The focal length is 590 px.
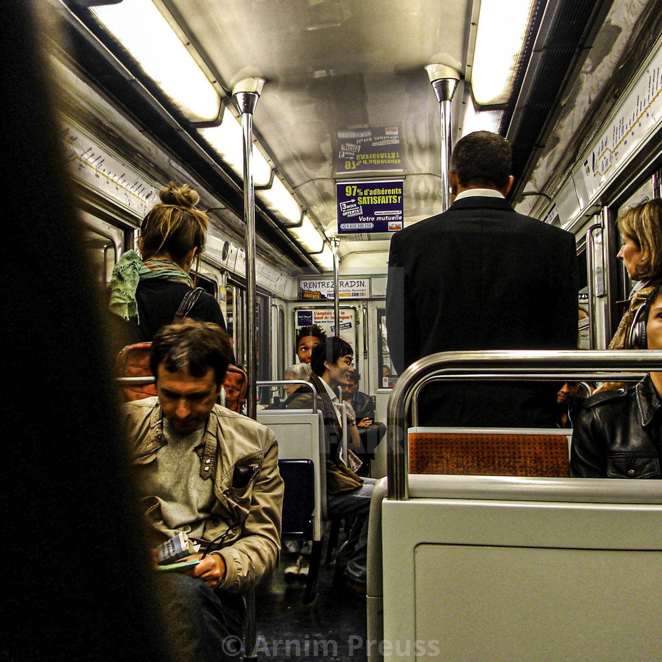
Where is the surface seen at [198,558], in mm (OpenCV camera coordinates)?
(-291, 502, 1299)

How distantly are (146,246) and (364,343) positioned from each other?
704 centimetres

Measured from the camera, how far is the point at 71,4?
15.5 inches

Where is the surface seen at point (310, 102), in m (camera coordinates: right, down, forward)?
(-0.16, -1.73, 4.46)

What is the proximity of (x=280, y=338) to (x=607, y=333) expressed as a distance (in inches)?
195

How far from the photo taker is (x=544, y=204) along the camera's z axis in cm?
561

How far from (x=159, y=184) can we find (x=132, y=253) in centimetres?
307

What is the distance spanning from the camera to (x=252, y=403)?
2484mm

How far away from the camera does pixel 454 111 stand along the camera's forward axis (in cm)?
473

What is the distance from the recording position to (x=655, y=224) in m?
2.05

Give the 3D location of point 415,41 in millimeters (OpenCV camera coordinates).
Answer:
(528, -1814, 3699)

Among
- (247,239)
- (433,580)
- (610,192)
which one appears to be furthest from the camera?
(610,192)

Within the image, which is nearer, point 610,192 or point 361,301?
point 610,192

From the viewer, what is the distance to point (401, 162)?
5496mm

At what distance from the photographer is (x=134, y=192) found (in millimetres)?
3785

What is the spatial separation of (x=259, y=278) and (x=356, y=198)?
2402 mm

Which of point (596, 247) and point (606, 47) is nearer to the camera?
point (606, 47)

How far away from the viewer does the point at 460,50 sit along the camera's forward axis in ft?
12.4

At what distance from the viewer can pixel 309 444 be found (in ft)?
11.8

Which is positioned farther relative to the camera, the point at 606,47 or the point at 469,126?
the point at 469,126

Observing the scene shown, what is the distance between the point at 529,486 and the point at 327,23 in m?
3.18

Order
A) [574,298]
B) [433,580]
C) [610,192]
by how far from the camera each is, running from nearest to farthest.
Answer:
[433,580] → [574,298] → [610,192]

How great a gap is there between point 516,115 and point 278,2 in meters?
1.84
